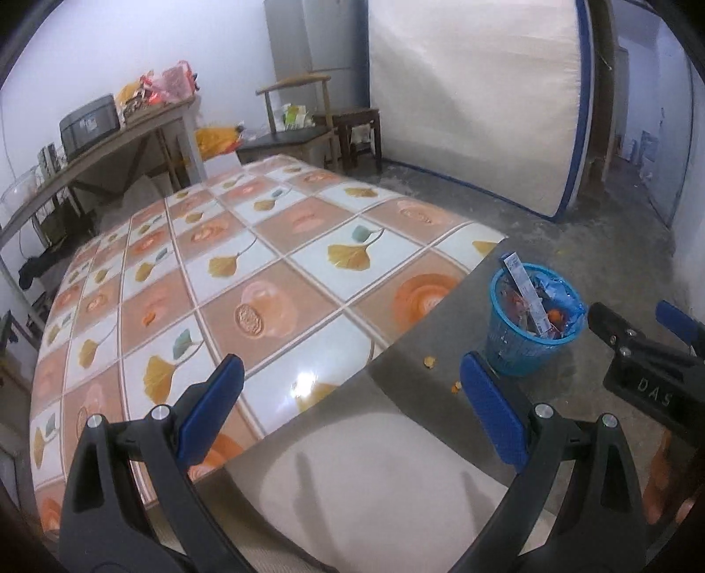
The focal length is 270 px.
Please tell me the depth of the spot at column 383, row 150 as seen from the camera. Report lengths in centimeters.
184.7 cm.
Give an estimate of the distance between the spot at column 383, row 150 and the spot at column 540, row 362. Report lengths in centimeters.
It comes to 177.7 cm.
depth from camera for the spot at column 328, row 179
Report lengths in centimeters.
Maybe 41.1 cm.
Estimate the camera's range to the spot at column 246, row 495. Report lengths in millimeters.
Approximately 142 mm.
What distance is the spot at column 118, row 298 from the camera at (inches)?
Depth: 10.1 in.
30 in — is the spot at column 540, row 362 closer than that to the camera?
Yep.
